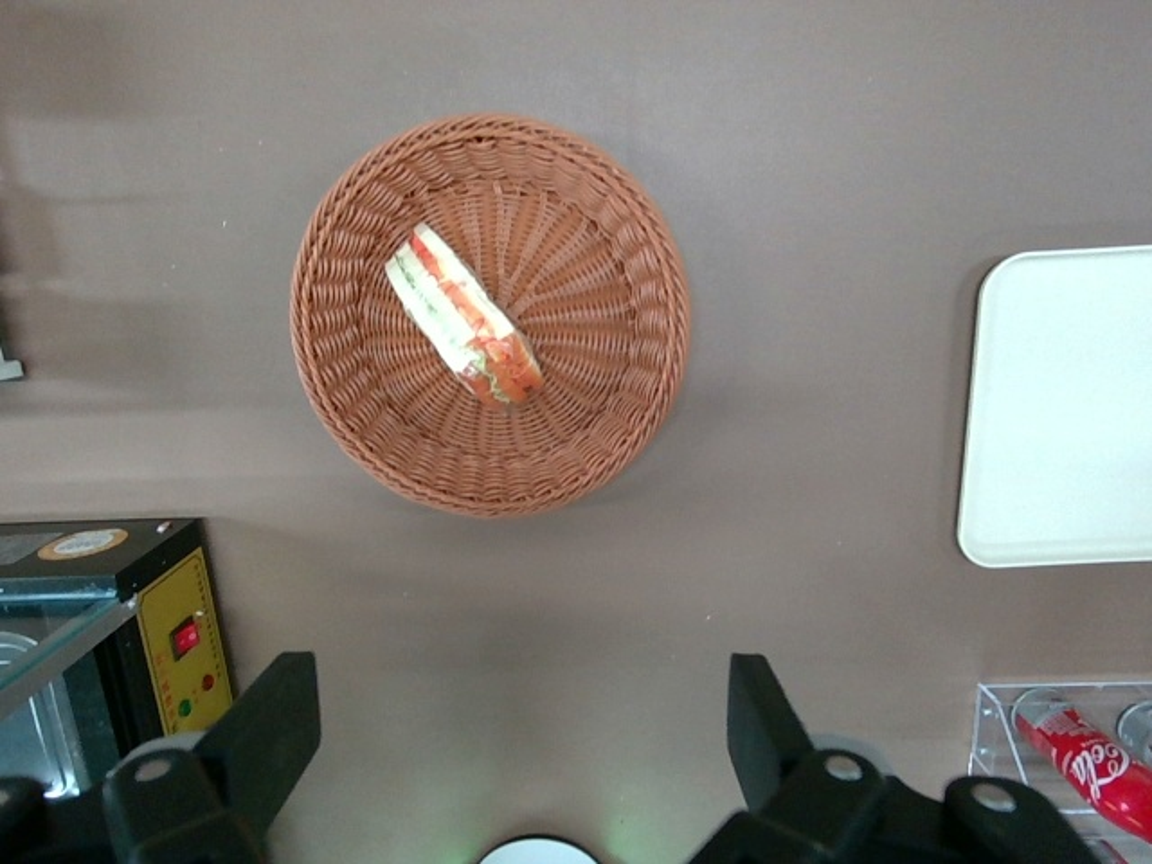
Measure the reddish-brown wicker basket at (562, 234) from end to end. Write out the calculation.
True size ≈ 29.1 cm
Endpoints: (490, 116), (490, 515)
Size in pixels = 515 − 116 = 399 px
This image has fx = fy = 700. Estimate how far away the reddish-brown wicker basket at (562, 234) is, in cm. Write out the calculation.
Depth = focal length × true size ÷ size in pixels = 700 × 29.1 ÷ 399 = 51.1 cm
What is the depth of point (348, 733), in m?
0.671
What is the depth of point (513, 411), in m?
0.571
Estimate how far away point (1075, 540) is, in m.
0.602
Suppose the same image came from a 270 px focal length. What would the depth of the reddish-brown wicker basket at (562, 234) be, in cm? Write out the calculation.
Depth = focal length × true size ÷ size in pixels = 270 × 29.1 ÷ 399 = 19.7 cm
